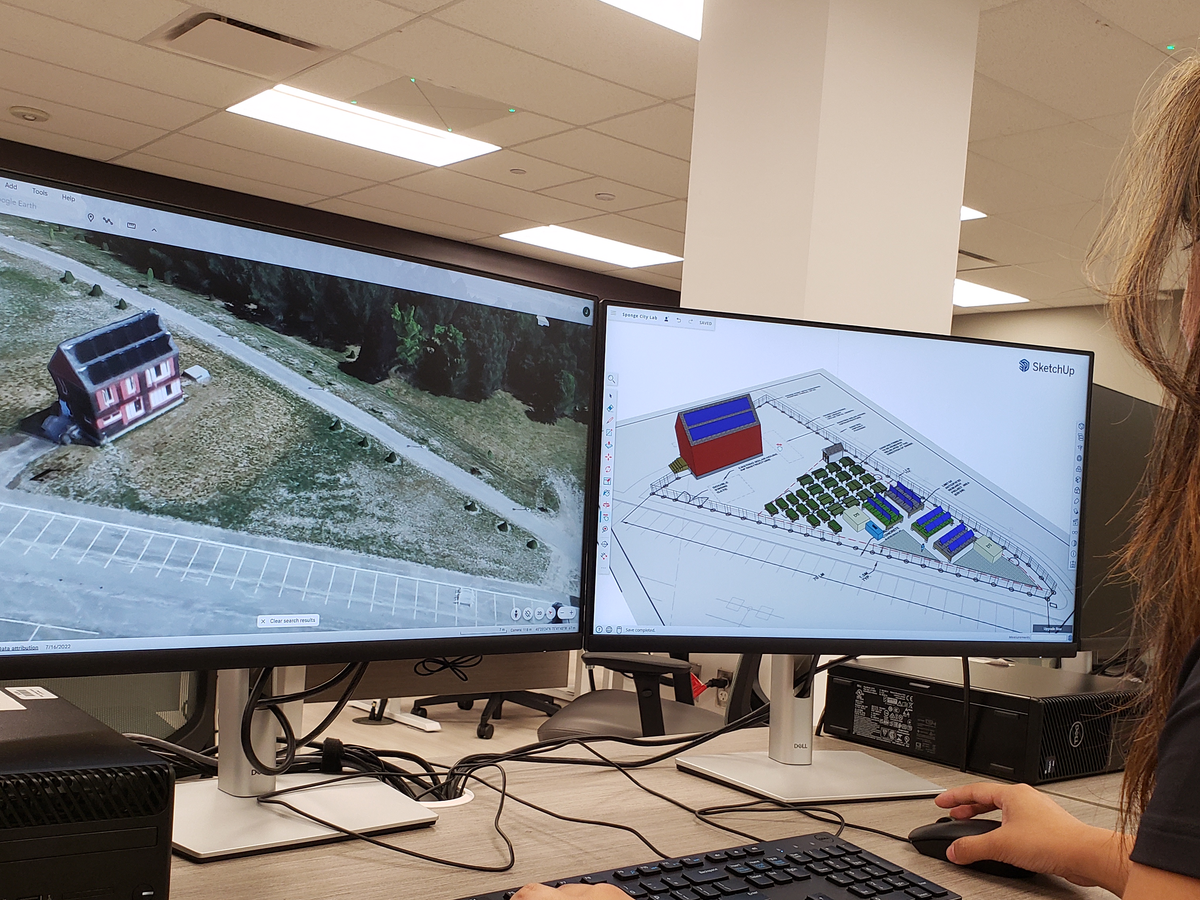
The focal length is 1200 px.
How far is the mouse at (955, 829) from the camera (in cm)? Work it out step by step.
Opposite edges: (908, 836), (1034, 874)
Actual span ≈ 10.6 cm
Span in the image = √((1034 - 908)² + (874 - 836)²) = 132 px
Depth = focal length · actual span / span in the image = 1200 · 10.6 / 132 = 96.4 cm
